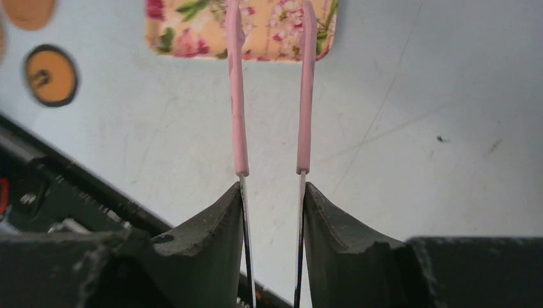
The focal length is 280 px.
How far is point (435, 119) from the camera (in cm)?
27.4
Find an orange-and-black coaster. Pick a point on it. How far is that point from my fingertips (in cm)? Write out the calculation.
Where the fingertips would meet: pixel (272, 187), depth: about 14.9 cm
Orange-and-black coaster: pixel (51, 78), depth: about 37.0 cm
Ahead = object depth - fingertip depth = 37.0 - 14.9 = 22.1 cm
Right of the fingertips: about -30.1 cm
Down from the fingertips: about -12.1 cm
Straight-line distance = sqrt(ahead^2 + right^2 + down^2) = sqrt(22.1^2 + (-30.1)^2 + (-12.1)^2) = 39.3 cm
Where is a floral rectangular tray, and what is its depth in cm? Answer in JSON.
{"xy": [186, 34], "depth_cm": 31.8}
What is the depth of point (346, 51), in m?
0.285
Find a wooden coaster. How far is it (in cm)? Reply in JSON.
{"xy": [29, 13], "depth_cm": 36.0}
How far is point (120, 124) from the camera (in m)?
0.356
